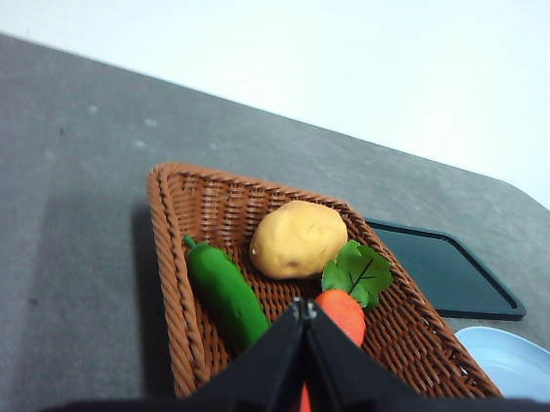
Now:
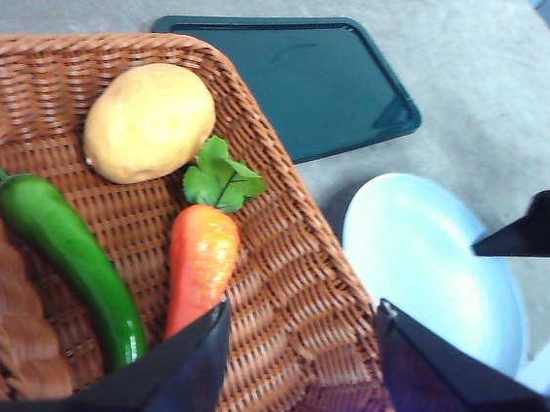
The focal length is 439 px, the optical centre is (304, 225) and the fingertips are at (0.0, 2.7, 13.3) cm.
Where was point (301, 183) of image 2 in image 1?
[421, 294]
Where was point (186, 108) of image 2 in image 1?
[330, 222]
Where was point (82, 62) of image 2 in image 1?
[260, 197]
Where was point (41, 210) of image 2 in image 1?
[219, 264]
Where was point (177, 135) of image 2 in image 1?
[322, 238]
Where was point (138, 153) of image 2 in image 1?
[293, 245]
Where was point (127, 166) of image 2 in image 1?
[283, 254]
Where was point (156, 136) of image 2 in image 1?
[308, 234]
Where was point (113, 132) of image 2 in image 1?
[280, 226]
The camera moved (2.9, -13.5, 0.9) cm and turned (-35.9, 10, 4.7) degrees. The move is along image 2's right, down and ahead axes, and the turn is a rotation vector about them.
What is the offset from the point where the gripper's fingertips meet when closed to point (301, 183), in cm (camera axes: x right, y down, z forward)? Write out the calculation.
Match in image 1: (421, 294)
Lens distortion: small
Without the rotation = (421, 294) rotated by (35.9, -10, -4.7) degrees = (341, -4)
Shift in y = -4 − 183 = -187 px
Pixels from centre = -4 − 225 = -229 px
Depth = (focal length × move down − pixels from centre × move ahead) / shift = (439 × (-13.5) − (-229) × 0.9) / (-187) = (-5926.5 − (-206.1)) / (-187) = -5720.4 / (-187) = 30.6 cm
Right of the camera = (x − centre x) × depth / focal length = (301 − 304) × 30.6 / 439 = -0.2 cm
Down from the camera = (y − centre y) × depth / focal length = (183 − 225) × 30.6 / 439 = -2.9 cm
From the fingertips = (right, down, depth) − fingertips = (-0.2, -2.9, 30.6) − (0.0, 2.7, 13.3) = (-0.2, -5.6, 17.3) cm
Between the fingers? no
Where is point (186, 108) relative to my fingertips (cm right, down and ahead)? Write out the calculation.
Match in image 1: (330, 222)
Lens distortion: small
Without the rotation = (330, 222) rotated by (35.9, -10, -4.7) degrees = (233, -98)
Shift in y = -98 − 108 = -206 px
Pixels from centre = -98 − 225 = -323 px
Depth = (focal length × move down − pixels from centre × move ahead) / shift = (439 × (-13.5) − (-323) × 0.9) / (-206) = (-5926.5 − (-290.7)) / (-206) = -5635.8 / (-206) = 27.4 cm
Right of the camera = (x − centre x) × depth / focal length = (186 − 304) × 27.4 / 439 = -7.4 cm
Down from the camera = (y − centre y) × depth / focal length = (108 − 225) × 27.4 / 439 = -7.3 cm
From the fingertips = (right, down, depth) − fingertips = (-7.4, -7.3, 27.4) − (0.0, 2.7, 13.3) = (-7.4, -10.0, 14.1) cm
Between the fingers? no
